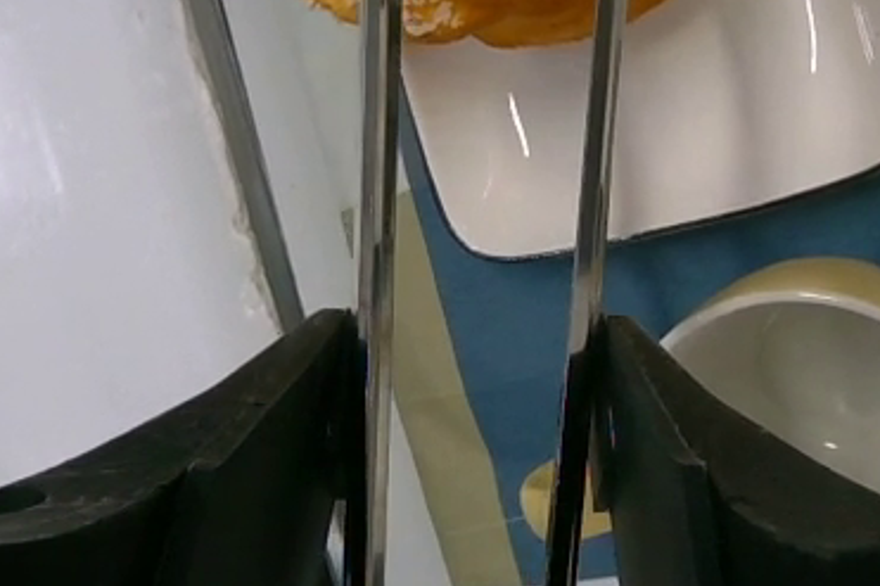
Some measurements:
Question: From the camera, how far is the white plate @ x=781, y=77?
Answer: 10.3 in.

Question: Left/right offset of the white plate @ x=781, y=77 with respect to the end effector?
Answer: Right by 3.2 in.

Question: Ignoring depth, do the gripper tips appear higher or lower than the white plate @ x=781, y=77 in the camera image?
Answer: Lower.

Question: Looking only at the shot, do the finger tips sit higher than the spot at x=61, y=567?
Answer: Yes.

